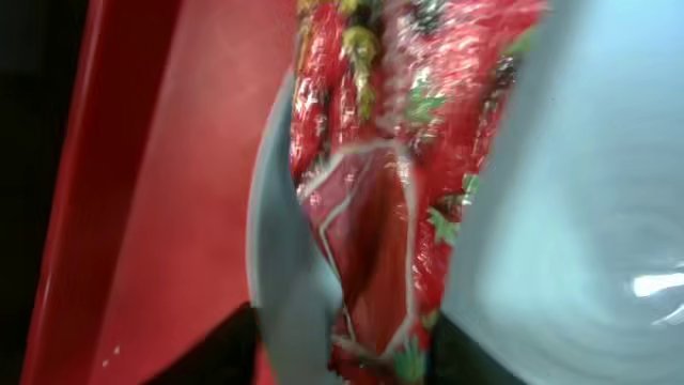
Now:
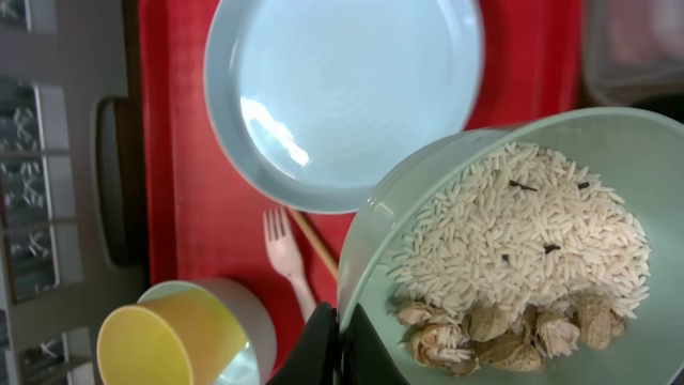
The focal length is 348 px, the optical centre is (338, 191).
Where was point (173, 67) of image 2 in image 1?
[178, 75]
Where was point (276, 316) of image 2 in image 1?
out of view
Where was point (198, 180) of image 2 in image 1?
[164, 341]
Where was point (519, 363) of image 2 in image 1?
out of view
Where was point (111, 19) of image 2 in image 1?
out of view
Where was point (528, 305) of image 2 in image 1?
out of view
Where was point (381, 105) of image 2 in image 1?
out of view
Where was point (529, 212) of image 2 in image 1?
out of view
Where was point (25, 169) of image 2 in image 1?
out of view
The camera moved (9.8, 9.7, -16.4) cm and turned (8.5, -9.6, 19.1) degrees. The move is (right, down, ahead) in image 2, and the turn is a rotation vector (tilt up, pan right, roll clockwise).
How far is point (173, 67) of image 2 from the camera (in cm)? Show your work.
Same point in image 1: (178, 75)
Lens distortion: small
Without the rotation = (178, 75) rotated by (-8.5, 9.6, -19.1) degrees = (229, 178)
Disparity in y = 178 - 67 = 111 px
Pixels from centre = 178 - 191 = -13 px
Depth = (focal length × move down - pixels from centre × move ahead) / disparity = (348 × 9.7 - (-13) × (-16.4)) / 111 = (3375.6 - 213.2) / 111 = 3162.4 / 111 = 28.5 cm
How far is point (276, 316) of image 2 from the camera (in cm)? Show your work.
Same point in image 1: out of view, so can't triangulate
Depth ≈ 27.4 cm
